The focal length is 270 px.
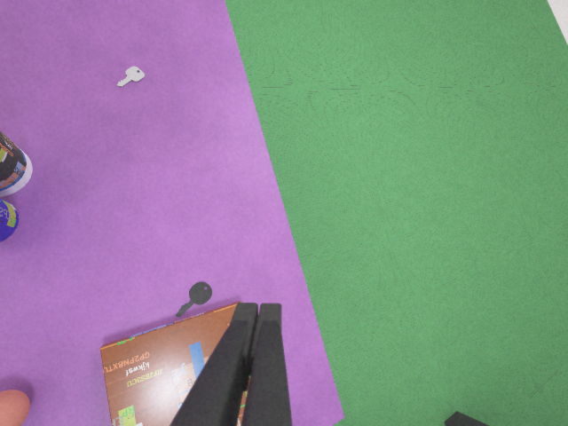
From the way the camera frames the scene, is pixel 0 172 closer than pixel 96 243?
Yes

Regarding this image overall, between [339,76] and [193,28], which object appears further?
[339,76]

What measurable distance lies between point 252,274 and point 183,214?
128mm

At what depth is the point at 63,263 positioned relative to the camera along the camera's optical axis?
30.8cm

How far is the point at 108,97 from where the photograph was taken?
367 mm

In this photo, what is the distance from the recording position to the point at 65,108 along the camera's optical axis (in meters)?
0.344

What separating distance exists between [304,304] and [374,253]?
1021mm

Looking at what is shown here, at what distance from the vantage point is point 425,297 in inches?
55.24

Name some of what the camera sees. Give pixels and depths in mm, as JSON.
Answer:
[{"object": "box", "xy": [161, 367], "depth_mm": 304}, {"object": "key", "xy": [196, 296], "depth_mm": 351}]

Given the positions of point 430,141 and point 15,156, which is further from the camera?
point 430,141

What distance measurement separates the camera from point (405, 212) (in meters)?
1.485

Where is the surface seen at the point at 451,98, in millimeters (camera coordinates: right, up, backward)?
(1183, 813, -1913)

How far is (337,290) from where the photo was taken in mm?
1214

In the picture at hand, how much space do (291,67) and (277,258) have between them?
4.258 feet

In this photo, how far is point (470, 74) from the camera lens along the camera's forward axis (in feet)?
6.862

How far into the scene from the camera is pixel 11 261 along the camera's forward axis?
0.291 m

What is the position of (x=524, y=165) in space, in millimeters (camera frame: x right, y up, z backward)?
(1866, 368, -2095)

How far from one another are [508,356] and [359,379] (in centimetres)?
104.0
